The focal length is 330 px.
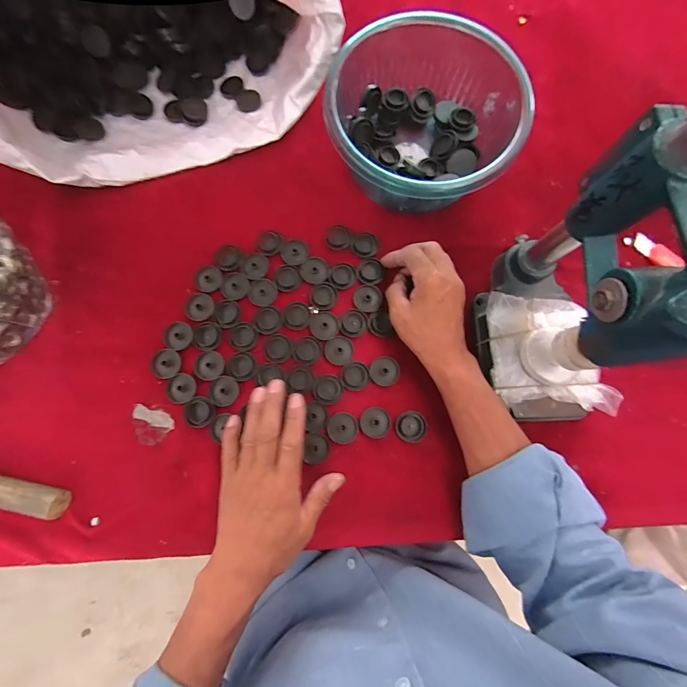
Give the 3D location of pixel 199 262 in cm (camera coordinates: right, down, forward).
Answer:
(-17.6, -9.8, 40.3)

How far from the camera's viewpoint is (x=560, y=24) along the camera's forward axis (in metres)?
0.473

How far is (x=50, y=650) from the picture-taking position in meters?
0.919

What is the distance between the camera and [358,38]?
35.8cm

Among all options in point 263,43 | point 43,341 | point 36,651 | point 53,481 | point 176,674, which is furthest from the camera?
point 36,651

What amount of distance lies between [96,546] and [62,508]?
0.175ft

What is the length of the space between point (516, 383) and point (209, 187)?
16.95 inches

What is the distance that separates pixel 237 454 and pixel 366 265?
25.3 centimetres

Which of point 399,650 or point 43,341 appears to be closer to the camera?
point 399,650

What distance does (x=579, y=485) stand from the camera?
0.316 m

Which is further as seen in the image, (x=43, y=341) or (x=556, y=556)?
(x=43, y=341)

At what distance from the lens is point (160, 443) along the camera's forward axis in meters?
0.362

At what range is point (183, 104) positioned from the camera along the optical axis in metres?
0.419

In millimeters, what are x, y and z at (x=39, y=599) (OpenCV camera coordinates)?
(-845, 710, 905)

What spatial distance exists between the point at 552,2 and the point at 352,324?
1.824ft

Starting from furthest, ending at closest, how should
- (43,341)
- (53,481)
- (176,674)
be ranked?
(43,341) → (53,481) → (176,674)

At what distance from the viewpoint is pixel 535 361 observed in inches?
13.24

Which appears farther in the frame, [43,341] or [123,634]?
[123,634]

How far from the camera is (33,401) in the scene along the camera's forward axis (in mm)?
365

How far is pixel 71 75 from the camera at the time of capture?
1.363 ft

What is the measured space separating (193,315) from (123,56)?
35.9cm

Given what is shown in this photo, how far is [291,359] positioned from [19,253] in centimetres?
31.1

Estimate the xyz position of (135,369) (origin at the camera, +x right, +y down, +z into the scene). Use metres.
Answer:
(-0.240, 0.030, 0.378)
